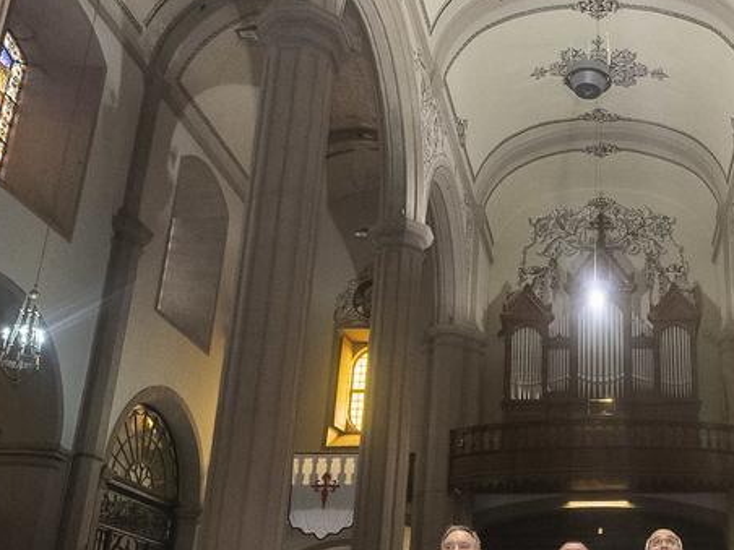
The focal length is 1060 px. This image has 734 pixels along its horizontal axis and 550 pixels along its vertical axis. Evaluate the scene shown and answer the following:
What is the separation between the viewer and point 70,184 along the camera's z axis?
11843 mm

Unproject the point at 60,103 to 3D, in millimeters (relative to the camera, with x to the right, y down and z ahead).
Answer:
(-3161, -1821, 12063)

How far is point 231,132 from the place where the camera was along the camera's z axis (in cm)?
1484

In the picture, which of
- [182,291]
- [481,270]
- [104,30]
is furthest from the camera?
[481,270]

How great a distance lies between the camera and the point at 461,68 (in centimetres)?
1540

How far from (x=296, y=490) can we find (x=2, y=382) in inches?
266

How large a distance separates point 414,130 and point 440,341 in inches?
185

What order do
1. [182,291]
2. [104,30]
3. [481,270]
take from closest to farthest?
[104,30] → [182,291] → [481,270]

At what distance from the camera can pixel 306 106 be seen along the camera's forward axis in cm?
874

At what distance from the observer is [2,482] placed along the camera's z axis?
11.3 m

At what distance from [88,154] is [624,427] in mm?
7561

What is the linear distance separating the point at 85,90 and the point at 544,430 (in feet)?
24.0

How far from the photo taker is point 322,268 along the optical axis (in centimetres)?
1834

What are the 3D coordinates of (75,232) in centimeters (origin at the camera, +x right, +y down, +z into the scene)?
(-297, -44, 1186)

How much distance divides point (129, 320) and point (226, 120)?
11.1 feet

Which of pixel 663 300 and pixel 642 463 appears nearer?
pixel 642 463

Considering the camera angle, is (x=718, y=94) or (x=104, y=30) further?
(x=718, y=94)

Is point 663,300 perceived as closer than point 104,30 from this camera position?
No

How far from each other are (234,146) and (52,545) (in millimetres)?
5969

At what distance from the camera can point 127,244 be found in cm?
1250

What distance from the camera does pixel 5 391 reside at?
37.6 ft

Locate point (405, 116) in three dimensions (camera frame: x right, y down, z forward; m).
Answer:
(0.51, -1.96, 13.24)

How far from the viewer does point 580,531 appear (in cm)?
1673
